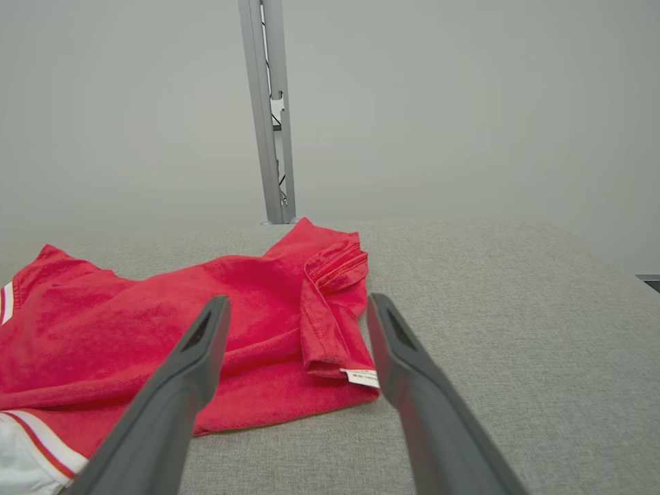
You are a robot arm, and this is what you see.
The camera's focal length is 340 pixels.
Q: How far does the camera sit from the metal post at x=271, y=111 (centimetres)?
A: 67.9 cm
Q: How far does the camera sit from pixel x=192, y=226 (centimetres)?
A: 77.2 cm
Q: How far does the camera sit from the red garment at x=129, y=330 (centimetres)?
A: 24.1 cm
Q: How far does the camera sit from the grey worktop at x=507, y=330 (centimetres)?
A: 28.3 cm
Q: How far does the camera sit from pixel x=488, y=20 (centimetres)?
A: 62.5 cm
